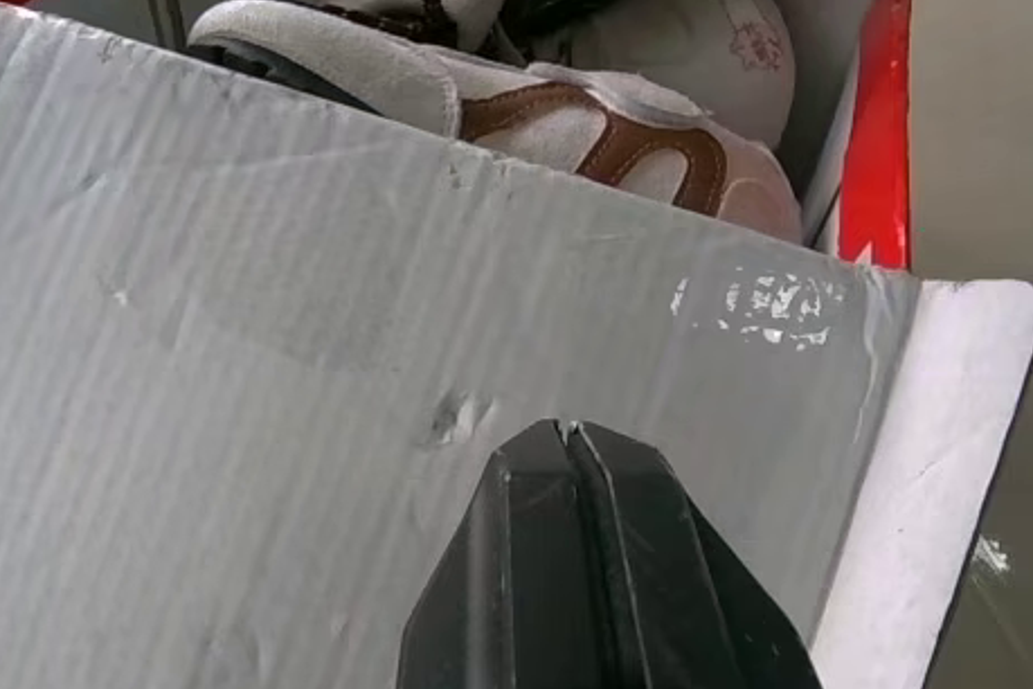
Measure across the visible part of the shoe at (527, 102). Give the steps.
True span ~ 11.8 cm
Opposite edges: (214, 7), (785, 181)
Span in pixels = sqrt((785 - 214)**2 + (181 - 7)**2) = 597 px
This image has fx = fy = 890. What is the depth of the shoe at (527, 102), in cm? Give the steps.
Distance from the camera = focal length * true span / span in pixels = 890 * 11.8 / 597 = 17.6 cm
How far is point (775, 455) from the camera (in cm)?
12.7
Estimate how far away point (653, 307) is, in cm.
13.0
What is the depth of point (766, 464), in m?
0.127
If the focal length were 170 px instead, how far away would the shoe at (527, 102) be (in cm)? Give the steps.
Distance from the camera = focal length * true span / span in pixels = 170 * 11.8 / 597 = 3.4 cm
